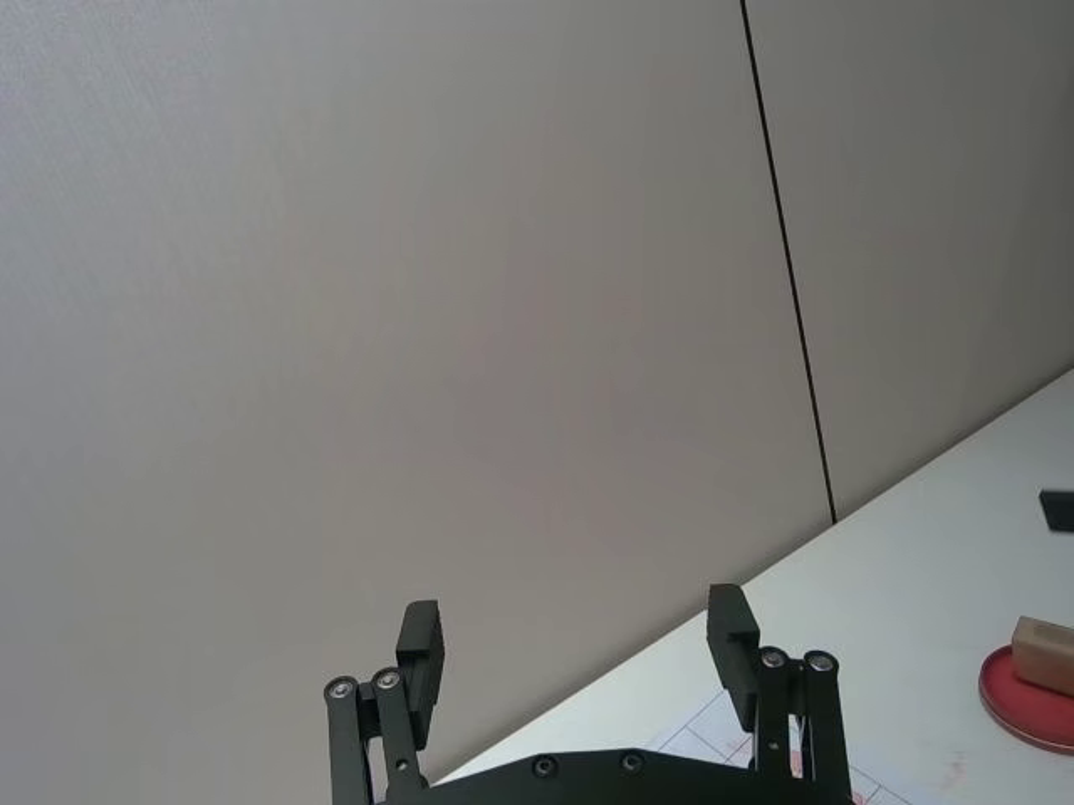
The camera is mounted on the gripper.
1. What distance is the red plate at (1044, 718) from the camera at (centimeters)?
34 cm
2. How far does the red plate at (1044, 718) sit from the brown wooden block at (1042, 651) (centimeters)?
4 cm
